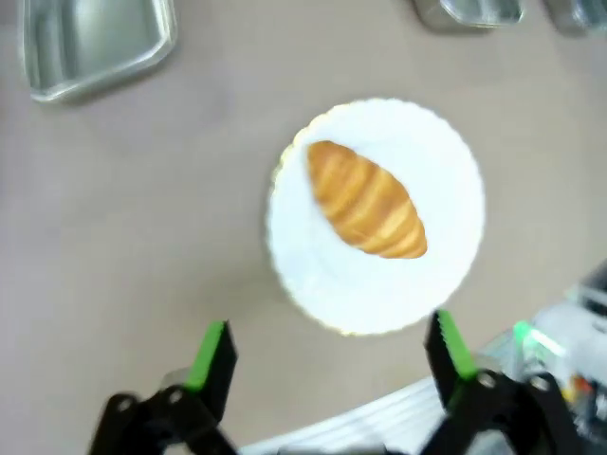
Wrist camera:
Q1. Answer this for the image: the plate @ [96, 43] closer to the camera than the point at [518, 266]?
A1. Yes

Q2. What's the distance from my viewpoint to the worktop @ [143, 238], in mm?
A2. 276 millimeters, roughly.

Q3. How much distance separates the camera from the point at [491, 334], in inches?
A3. About 15.2 inches from the camera.

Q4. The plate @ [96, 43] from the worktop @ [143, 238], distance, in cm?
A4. That's roughly 18.6 centimeters.

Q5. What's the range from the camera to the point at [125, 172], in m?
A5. About 0.264 meters from the camera.

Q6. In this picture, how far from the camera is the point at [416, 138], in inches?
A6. Looks like 12.1 inches.

